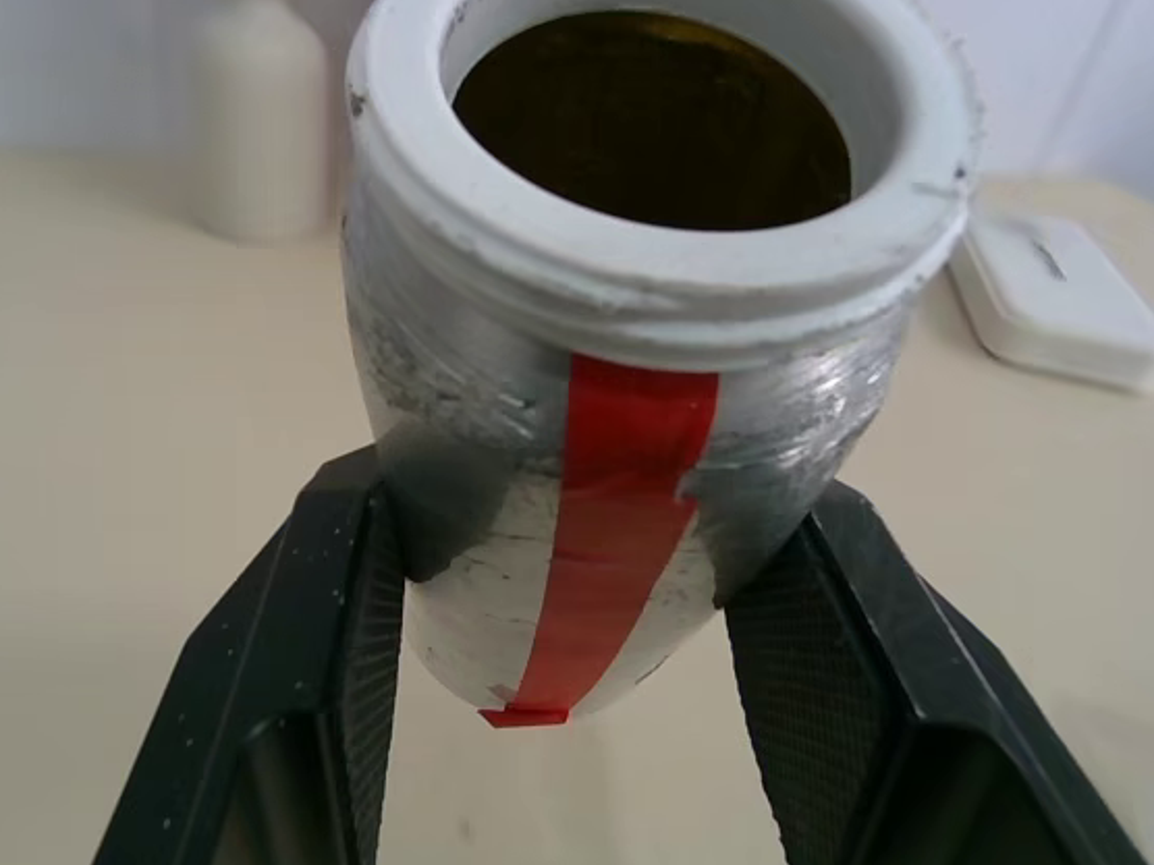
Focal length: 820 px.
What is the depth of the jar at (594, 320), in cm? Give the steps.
Physical size: about 4.0 cm
Edge pixels: (349, 320), (905, 320)
Apparent size = 905 - 349 = 556 px
Depth = focal length * physical size / apparent size = 820 * 4.0 / 556 = 5.9 cm
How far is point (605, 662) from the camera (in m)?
0.089
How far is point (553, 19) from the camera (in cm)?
6.4
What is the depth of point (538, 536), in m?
0.065
